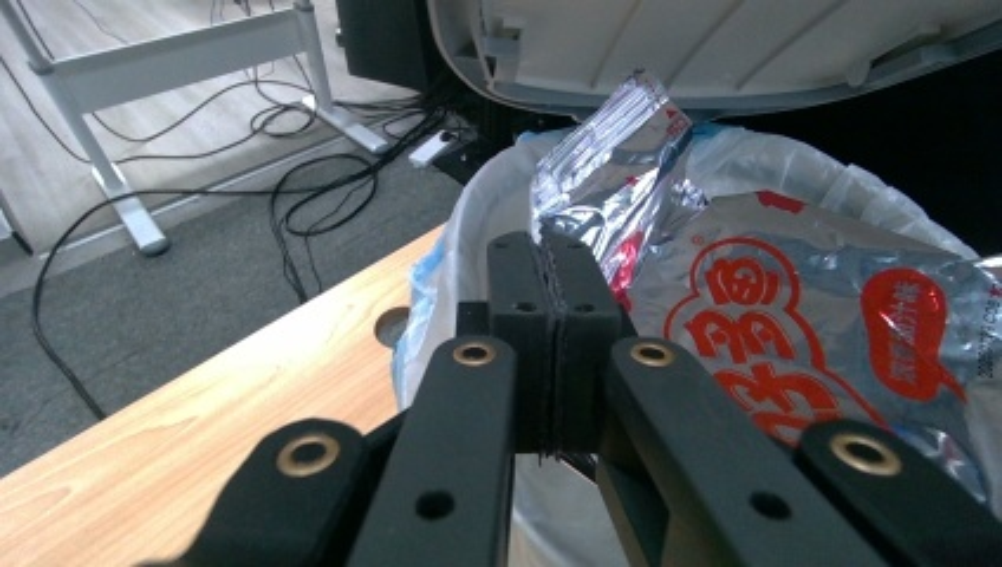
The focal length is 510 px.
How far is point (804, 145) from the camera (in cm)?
23.7
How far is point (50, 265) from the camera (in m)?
1.380
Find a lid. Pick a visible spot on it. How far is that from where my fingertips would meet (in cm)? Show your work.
Where the fingertips would meet: pixel (523, 261), depth ≈ 10.8 cm
Lid: pixel (710, 46), depth ≈ 18.8 cm
Ahead = object depth - fingertip depth = 18.8 - 10.8 = 8.0 cm
Right of the fingertips ≈ 7.2 cm
Down from the fingertips ≈ -8.3 cm
Total distance = sqrt(ahead^2 + right^2 + down^2) = sqrt(8.0^2 + 7.2^2 + (-8.3)^2) = 13.6 cm
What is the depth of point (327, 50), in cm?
234.0
